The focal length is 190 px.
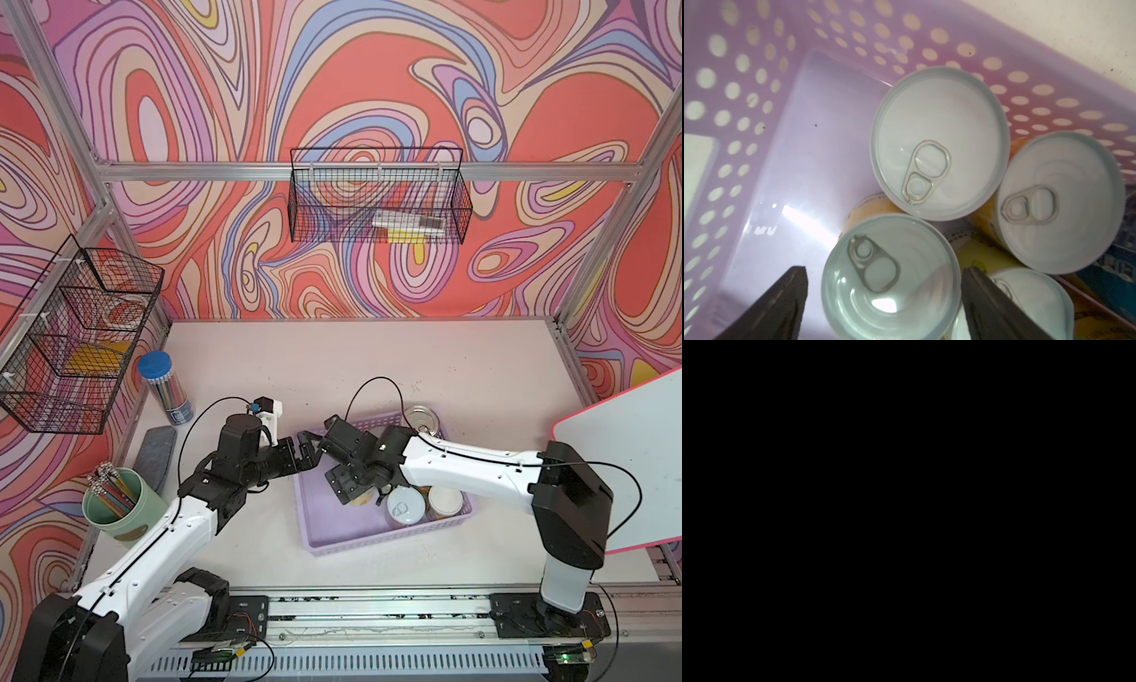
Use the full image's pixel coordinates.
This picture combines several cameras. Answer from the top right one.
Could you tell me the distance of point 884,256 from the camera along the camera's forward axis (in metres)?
0.10

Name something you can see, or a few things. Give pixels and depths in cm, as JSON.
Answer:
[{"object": "yellow-labelled can", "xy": [890, 277], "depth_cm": 10.0}]

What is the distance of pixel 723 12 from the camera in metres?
0.08

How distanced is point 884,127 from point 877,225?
0.05 m

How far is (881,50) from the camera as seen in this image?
12.8 centimetres

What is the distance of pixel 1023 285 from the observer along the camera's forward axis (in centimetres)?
11.8

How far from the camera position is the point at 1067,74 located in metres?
0.10

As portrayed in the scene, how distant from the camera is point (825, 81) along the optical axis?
0.15m

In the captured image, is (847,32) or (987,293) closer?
(987,293)

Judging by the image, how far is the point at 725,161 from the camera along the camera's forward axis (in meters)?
0.11

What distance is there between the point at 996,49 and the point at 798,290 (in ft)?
0.49

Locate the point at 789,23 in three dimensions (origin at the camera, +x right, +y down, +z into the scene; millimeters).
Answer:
(-83, -94, 122)

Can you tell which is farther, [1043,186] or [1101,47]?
[1101,47]

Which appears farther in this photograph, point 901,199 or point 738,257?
point 738,257

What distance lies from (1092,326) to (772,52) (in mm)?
261

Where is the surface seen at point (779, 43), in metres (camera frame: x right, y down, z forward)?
(-0.089, -0.080, 0.119)

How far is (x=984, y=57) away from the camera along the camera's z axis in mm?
107

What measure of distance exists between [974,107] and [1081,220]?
0.283 feet
